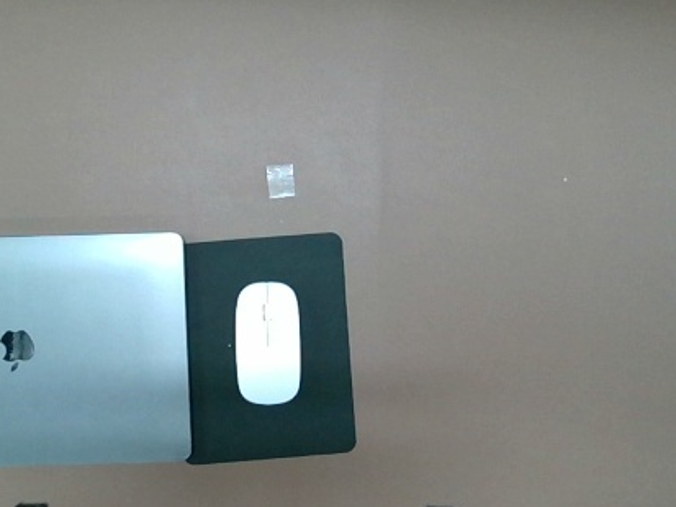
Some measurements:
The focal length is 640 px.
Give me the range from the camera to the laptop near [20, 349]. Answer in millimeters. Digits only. 544
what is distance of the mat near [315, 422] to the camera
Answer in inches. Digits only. 23.1
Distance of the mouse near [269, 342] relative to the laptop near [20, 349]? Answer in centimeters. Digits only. 22.5
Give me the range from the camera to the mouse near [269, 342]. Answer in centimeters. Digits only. 58.0
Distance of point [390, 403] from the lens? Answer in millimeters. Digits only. 597
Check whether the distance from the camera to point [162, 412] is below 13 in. No.
